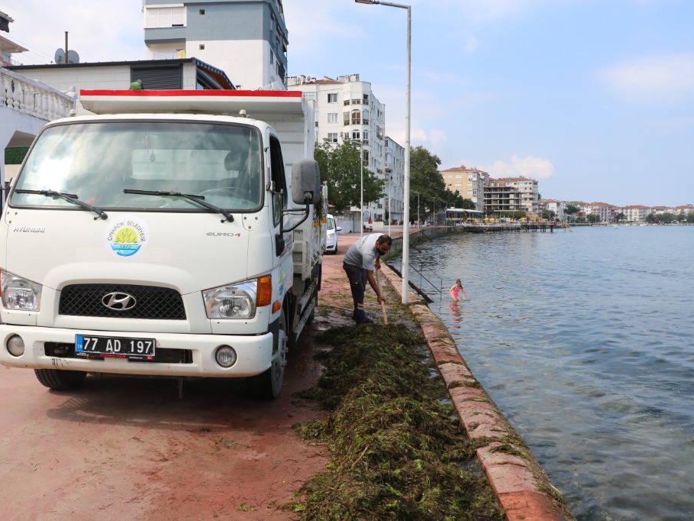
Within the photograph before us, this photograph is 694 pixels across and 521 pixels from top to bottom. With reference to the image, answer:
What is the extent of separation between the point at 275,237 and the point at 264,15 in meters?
43.0

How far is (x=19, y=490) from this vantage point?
3.75 metres

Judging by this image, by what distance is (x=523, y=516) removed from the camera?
138 inches

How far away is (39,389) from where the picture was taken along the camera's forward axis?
5858mm

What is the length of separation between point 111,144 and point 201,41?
139 ft

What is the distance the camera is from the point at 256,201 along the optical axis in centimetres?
482

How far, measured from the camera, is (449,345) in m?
8.55

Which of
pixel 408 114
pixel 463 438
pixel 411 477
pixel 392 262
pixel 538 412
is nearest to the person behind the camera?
pixel 411 477

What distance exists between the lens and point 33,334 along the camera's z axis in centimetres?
455

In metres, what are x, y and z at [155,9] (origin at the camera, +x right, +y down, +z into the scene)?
(-13.95, -18.26, 44.81)

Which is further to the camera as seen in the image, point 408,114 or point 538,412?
point 408,114

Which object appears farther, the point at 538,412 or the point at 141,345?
the point at 538,412

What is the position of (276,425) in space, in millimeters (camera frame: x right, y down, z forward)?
(-581, 1368, 5099)

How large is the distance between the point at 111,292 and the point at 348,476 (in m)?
2.17

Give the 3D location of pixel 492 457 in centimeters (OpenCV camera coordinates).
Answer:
(104, 140, 439)

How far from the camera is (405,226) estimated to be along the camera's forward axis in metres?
12.6

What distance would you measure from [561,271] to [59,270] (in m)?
29.2

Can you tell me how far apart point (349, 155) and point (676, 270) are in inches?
1092

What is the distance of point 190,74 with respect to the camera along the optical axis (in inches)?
794

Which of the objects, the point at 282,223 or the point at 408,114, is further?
the point at 408,114

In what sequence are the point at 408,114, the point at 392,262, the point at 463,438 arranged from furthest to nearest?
the point at 392,262, the point at 408,114, the point at 463,438

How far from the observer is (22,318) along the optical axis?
15.2 feet

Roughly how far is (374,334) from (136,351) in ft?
14.6
